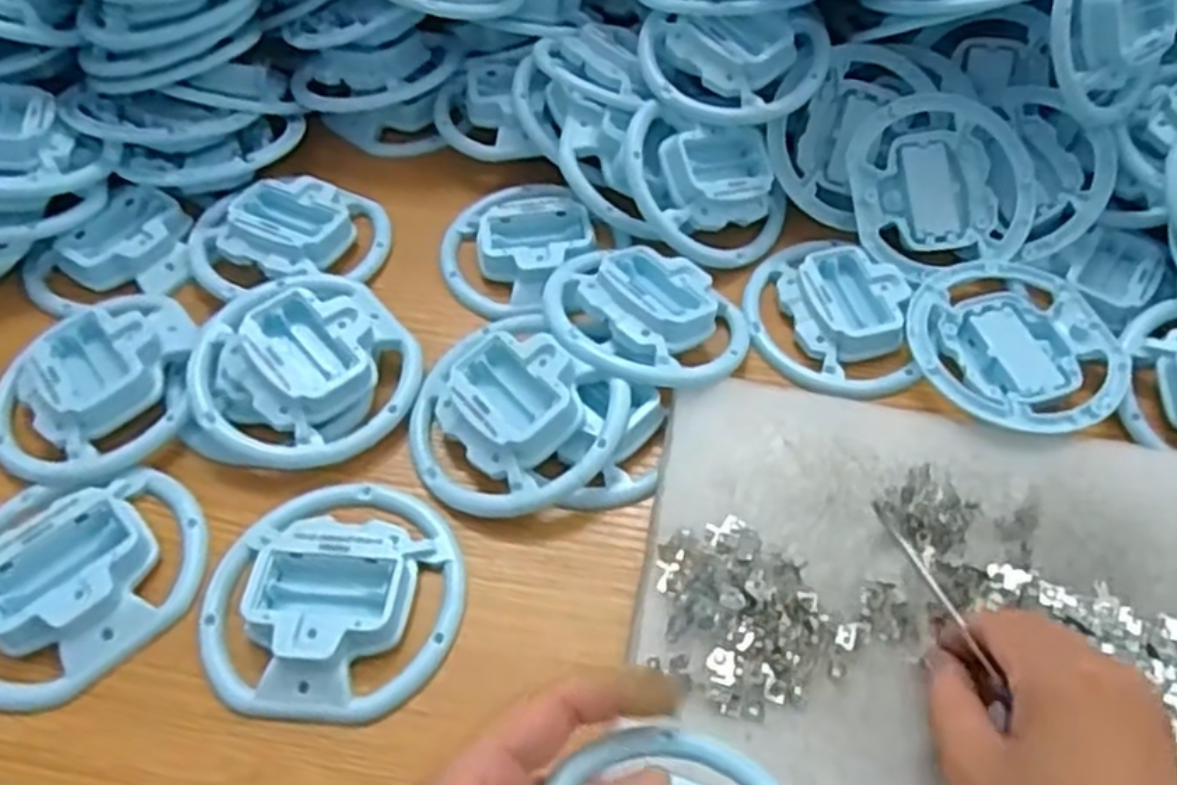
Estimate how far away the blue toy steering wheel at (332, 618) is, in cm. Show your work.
Edge pixels: (200, 608), (465, 607)
Physical size: about 11.0 cm
Size in pixels = sqrt((465 - 200)^2 + (608 - 607)^2) = 265 px
Focal length: about 910 px
Depth = focal length * physical size / size in pixels = 910 * 11.0 / 265 = 37.8 cm
